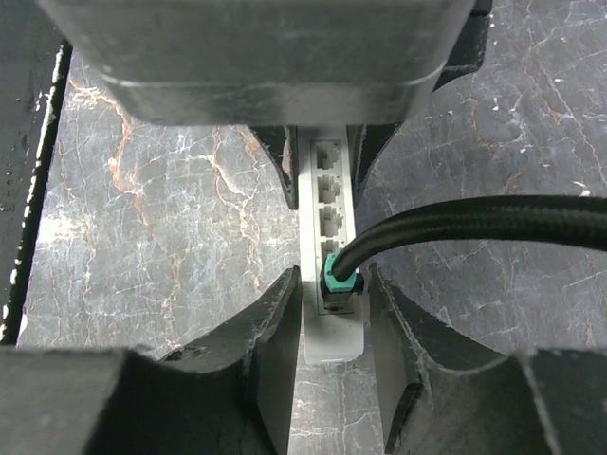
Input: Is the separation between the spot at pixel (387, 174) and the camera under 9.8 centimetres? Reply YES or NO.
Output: NO.
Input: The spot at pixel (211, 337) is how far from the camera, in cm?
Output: 8.6 centimetres.
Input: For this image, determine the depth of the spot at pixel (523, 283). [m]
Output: 0.214 metres.
